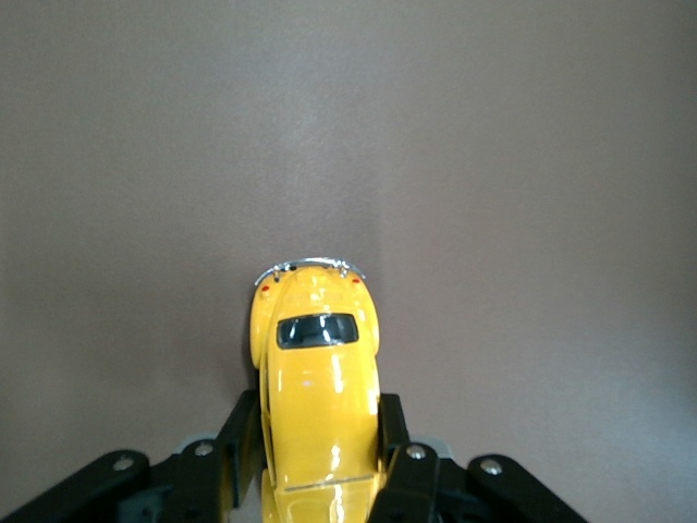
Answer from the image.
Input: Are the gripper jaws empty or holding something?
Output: Holding something
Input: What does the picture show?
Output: A black gripper holds a shiny yellow toy car over a plain grey surface.
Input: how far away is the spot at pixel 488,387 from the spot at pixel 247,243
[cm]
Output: 12.4 centimetres
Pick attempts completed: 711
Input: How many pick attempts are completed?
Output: 711 pick attempts are completed.
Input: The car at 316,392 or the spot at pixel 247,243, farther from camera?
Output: The spot at pixel 247,243
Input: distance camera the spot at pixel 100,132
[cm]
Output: 15.2 centimetres
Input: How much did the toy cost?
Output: Can't tell from the photo
